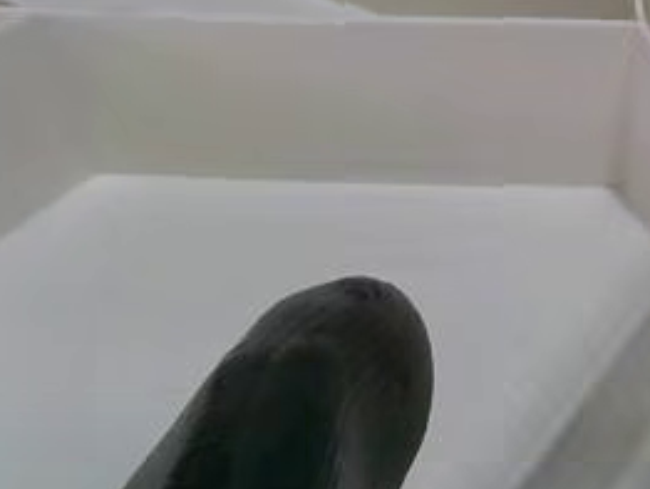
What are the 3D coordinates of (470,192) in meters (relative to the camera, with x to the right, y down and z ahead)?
(0.027, -0.010, 0.183)

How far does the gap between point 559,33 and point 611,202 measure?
0.102 feet

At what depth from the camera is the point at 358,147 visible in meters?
0.19

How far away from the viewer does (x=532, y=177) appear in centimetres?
17.9

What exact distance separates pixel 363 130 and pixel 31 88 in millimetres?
61

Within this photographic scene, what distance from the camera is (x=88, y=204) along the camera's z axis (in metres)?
0.20

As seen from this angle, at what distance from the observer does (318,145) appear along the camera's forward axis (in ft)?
0.64

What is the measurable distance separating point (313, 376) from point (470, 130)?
11.2cm

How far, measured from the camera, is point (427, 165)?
18.2cm

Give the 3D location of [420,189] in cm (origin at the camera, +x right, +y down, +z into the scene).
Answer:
(1.8, -1.0, 18.6)

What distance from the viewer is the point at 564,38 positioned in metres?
0.17

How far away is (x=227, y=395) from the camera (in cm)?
7.4

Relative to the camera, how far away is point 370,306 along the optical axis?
9.2cm

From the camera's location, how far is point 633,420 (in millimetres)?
137

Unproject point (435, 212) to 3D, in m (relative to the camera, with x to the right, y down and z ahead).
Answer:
(0.021, -0.006, 0.186)
